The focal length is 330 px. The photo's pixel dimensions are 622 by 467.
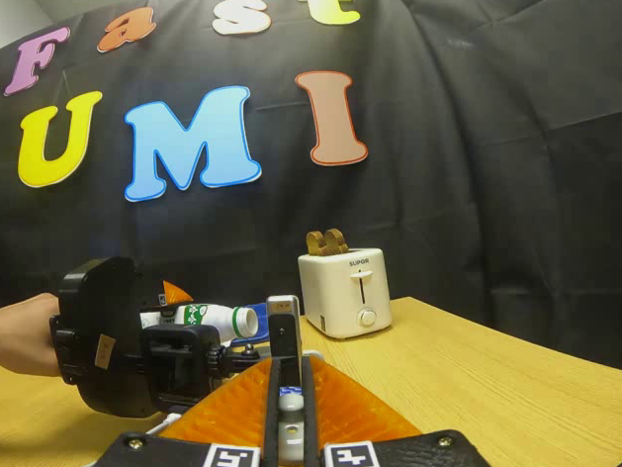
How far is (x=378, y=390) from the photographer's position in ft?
1.019

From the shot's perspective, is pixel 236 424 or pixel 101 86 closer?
pixel 236 424

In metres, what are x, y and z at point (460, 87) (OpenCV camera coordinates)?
(0.404, -0.425, 0.675)

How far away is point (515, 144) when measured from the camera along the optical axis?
57.1cm

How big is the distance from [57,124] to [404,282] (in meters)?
1.123

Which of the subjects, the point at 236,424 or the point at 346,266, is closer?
the point at 236,424

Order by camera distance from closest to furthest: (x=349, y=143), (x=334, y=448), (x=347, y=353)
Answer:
1. (x=334, y=448)
2. (x=347, y=353)
3. (x=349, y=143)

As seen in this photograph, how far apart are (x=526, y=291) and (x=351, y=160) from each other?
557 mm

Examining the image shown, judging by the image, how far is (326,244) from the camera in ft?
2.075

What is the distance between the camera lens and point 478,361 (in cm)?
31.9

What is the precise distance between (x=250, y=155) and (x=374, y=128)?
345mm

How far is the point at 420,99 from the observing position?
76.5cm

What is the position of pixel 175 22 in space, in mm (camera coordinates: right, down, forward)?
(-460, -856, 797)

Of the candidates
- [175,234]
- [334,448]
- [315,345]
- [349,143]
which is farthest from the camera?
[349,143]

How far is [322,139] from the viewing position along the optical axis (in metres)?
0.778

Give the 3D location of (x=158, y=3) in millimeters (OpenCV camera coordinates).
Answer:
(-580, -1051, 815)

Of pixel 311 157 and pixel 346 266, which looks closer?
pixel 346 266

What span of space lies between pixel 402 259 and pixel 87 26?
151.7cm

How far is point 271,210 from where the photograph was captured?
747mm

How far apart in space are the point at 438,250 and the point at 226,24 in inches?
40.77

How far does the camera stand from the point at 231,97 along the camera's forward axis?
75.2cm

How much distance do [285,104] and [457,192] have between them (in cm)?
51.2

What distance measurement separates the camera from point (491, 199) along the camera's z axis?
633 mm
